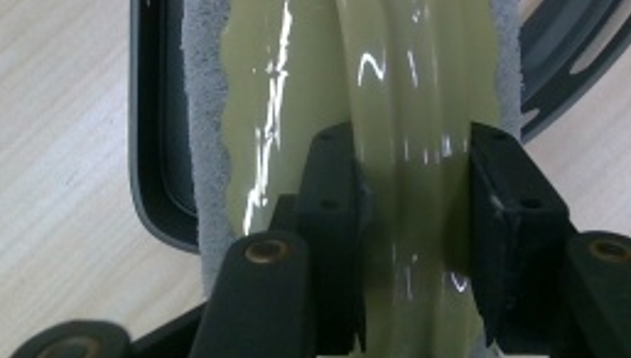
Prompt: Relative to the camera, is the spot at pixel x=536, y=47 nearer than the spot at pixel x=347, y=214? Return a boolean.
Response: false

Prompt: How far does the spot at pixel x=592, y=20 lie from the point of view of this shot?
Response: The spot at pixel x=592, y=20 has a depth from the camera of 219 mm.

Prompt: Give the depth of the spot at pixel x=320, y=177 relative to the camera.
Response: From the look of it, the spot at pixel x=320, y=177 is 83 mm from the camera.

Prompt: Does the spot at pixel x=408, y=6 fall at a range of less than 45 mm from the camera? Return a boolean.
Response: false

